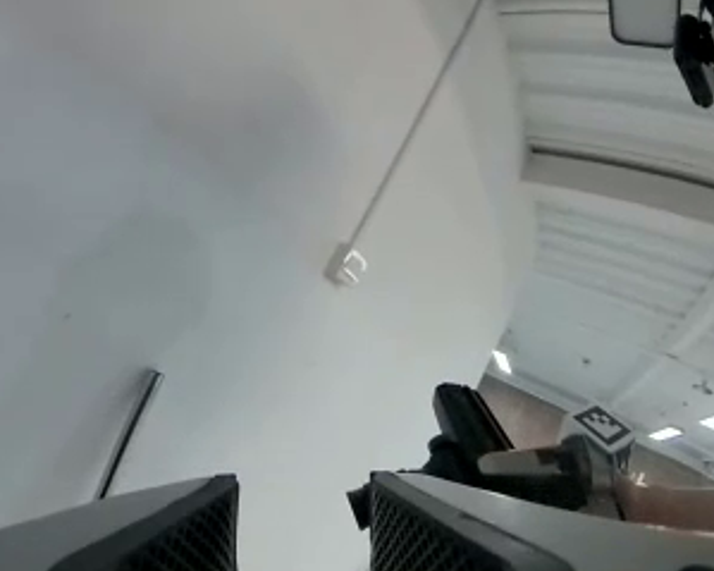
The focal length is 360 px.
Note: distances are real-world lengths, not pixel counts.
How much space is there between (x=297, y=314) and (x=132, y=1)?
0.70 meters

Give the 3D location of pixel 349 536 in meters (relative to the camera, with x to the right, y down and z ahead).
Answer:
(-0.002, 1.327, 1.680)

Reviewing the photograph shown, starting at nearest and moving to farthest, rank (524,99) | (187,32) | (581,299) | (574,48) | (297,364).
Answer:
(187,32), (297,364), (574,48), (524,99), (581,299)

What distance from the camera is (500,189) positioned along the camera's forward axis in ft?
5.59

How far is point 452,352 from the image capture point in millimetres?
1831

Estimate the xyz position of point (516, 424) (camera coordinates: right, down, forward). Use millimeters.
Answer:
(2618, 2194, 5477)

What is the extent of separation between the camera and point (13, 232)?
0.36 metres

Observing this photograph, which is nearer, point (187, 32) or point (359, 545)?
point (187, 32)

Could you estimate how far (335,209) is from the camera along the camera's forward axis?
0.86m

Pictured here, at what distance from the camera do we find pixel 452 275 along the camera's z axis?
1.52 metres

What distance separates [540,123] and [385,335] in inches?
55.02

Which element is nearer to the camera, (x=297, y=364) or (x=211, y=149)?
(x=211, y=149)

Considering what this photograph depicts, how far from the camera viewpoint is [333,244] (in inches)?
34.89

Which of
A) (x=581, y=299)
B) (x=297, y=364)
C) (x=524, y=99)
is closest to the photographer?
(x=297, y=364)

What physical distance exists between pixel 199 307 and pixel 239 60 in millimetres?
461

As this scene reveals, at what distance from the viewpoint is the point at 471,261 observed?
5.398ft

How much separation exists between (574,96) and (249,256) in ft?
5.41

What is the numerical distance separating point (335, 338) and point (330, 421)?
12.74 inches

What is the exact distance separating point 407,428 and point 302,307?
1.12 m

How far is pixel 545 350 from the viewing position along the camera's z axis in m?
4.26

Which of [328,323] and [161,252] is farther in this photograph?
[328,323]

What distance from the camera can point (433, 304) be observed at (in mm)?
1448

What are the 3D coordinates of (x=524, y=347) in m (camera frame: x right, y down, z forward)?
(2.195, 0.794, 4.571)
